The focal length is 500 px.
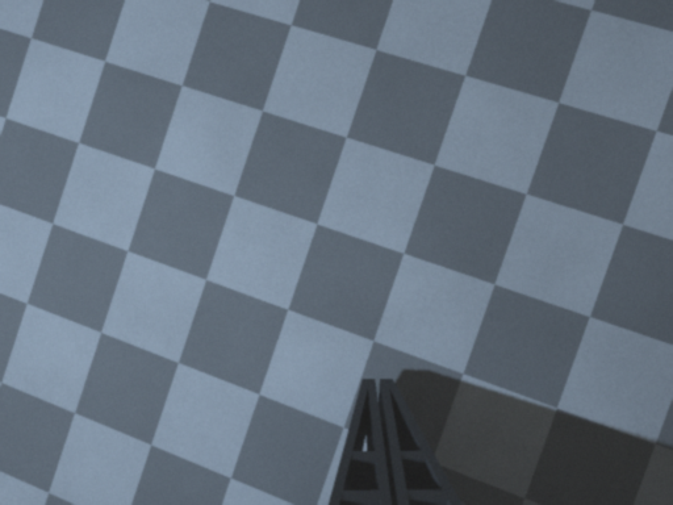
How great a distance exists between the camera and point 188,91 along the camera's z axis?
0.13 meters

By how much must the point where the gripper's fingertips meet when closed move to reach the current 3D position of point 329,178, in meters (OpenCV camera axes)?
(-0.011, -0.052, 0.007)

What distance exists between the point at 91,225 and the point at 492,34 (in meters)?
0.11

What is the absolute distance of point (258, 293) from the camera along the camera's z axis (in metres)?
0.12

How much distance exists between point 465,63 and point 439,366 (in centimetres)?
7.1

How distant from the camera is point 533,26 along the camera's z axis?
115 millimetres

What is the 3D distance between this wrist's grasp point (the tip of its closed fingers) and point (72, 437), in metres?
0.08

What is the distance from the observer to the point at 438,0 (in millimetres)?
118

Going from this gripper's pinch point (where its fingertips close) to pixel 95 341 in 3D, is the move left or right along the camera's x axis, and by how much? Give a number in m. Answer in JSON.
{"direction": "left", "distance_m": 0.071}

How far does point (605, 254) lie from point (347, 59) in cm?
7.5

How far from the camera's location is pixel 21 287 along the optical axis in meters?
0.13

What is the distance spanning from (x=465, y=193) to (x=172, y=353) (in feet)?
0.27

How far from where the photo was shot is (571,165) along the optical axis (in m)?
0.11

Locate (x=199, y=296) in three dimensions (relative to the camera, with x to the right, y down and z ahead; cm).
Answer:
(-3.4, 1.1, 12.5)

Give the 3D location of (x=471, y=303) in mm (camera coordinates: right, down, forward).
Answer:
(31, 12, 116)

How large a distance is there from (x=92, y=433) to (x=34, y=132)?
3.15 inches

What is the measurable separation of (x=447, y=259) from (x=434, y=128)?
3.1 centimetres

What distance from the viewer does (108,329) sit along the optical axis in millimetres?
128

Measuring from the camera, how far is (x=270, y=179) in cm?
12.3

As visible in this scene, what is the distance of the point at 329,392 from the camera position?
12.0cm

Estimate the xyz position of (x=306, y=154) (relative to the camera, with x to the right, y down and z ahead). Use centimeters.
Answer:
(-0.7, -2.4, 12.2)
